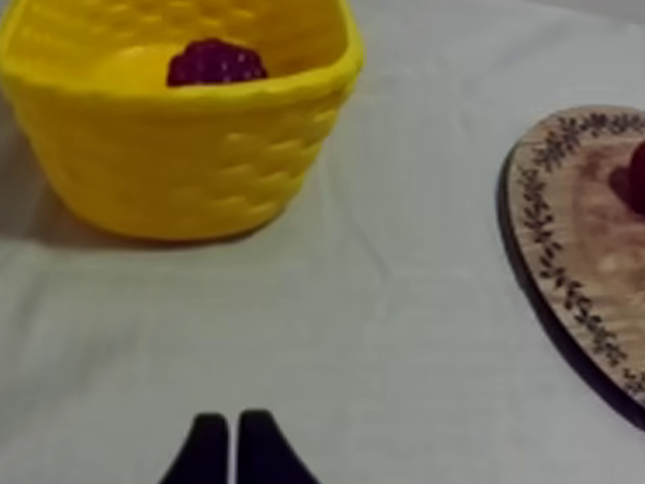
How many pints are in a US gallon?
8 pints
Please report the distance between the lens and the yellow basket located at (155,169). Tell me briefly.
Roughly 317 mm.
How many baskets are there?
Just one.
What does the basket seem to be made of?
It seems to be made of molded plastic with a woven texture.
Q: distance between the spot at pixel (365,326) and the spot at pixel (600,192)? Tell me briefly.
~221 mm
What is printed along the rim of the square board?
The board's visible edge is curved rather than square, and it has a dark leafy pattern along its rim.
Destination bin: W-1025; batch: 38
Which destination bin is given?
W-1025
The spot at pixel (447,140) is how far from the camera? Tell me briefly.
Around 478 mm.
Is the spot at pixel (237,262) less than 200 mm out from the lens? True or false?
false
